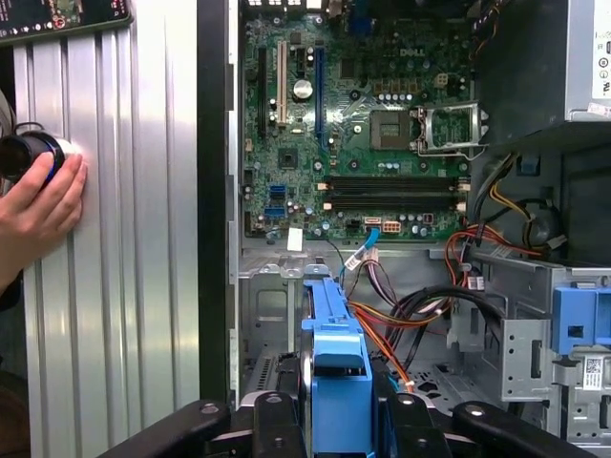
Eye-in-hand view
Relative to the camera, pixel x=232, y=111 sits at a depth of 0.260 m.
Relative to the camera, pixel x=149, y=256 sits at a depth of 0.436 m.
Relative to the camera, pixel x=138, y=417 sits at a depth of 0.444 m.
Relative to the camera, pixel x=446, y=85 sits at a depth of 0.404 m.
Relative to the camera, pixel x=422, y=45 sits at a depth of 0.403 m.
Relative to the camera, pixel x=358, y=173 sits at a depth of 0.412 m.
